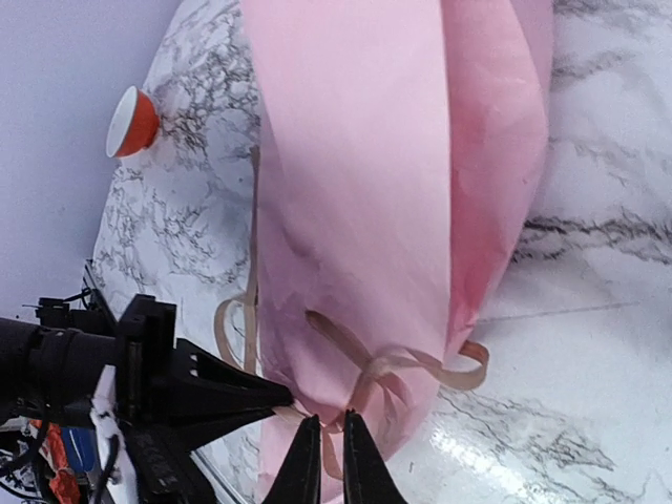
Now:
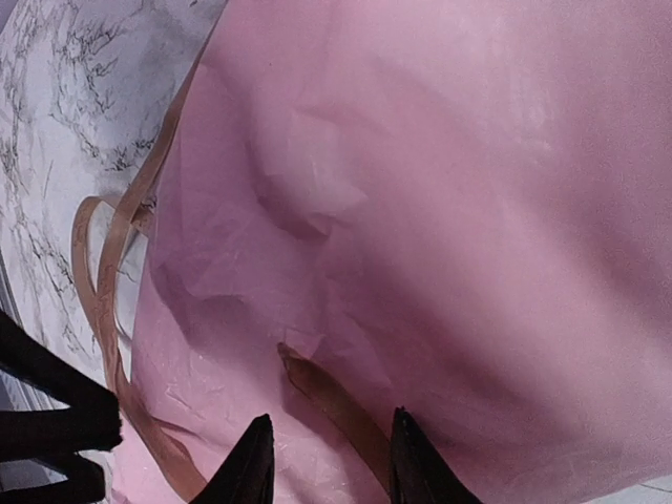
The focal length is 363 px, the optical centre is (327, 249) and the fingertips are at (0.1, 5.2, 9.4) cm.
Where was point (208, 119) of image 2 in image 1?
[268, 230]
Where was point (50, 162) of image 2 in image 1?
[181, 299]
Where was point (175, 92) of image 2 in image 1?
[250, 229]
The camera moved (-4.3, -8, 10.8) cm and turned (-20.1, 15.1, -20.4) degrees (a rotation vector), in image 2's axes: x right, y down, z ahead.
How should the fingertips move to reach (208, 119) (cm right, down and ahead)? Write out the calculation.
In image 1: (268, 230)
Lens distortion: too large to triangulate
Estimated depth ≈ 11.5 cm
Right of the camera ≈ -4.1 cm
Down from the camera ≈ -4.5 cm
From the fingertips = (right, down, depth) - fingertips = (-4.1, -4.5, 11.5) - (0.1, 5.2, 9.4) = (-4.2, -9.7, 2.1) cm
Is that point where the fingertips would close? no
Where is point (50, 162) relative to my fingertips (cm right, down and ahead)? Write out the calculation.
In image 1: (181, 299)
Lens distortion: too large to triangulate
Estimated depth ≈ 20.1 cm
Right of the camera ≈ -19.7 cm
Down from the camera ≈ -6.2 cm
From the fingertips = (right, down, depth) - fingertips = (-19.7, -6.2, 20.1) - (0.1, 5.2, 9.4) = (-19.8, -11.4, 10.7) cm
Is that point where the fingertips would close? no
